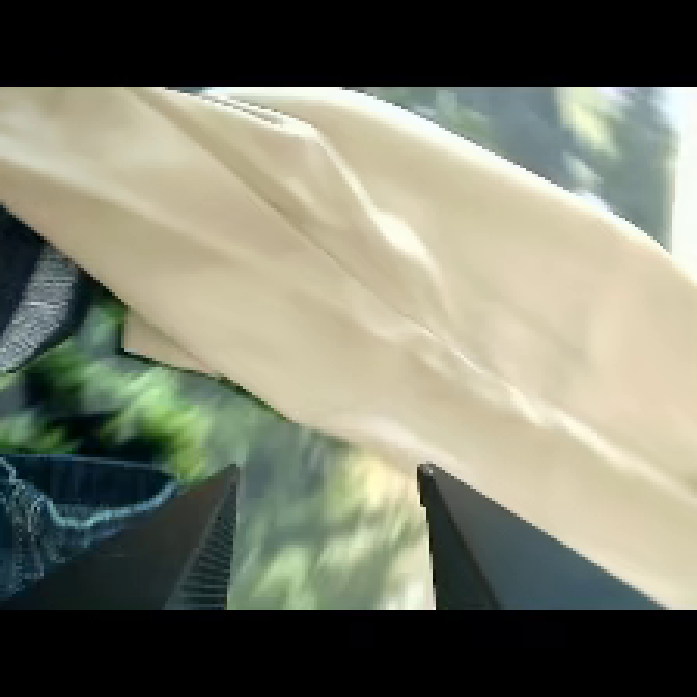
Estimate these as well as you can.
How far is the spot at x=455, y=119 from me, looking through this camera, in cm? 40.3cm
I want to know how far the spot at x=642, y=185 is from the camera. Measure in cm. 44.3cm
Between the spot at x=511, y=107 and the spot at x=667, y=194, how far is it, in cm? 11.3cm
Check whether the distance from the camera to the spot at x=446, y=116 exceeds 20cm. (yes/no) yes
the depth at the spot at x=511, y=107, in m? 0.418m
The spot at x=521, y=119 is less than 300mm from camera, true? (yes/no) no
